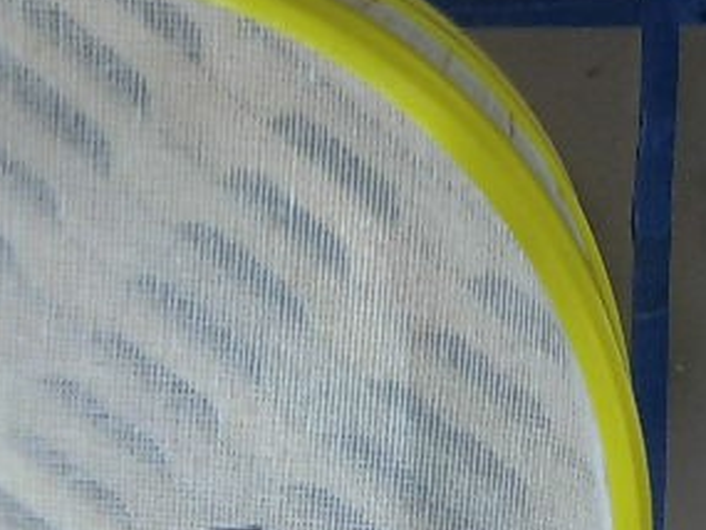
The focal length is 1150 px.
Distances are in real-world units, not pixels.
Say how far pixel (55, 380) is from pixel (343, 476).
0.061 metres or so.
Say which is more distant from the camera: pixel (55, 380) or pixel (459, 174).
The farther one is pixel (55, 380).
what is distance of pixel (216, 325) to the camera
0.237 metres.
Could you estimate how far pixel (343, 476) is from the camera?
Depth: 0.242 metres.
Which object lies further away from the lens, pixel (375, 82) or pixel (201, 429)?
Pixel (201, 429), by depth.
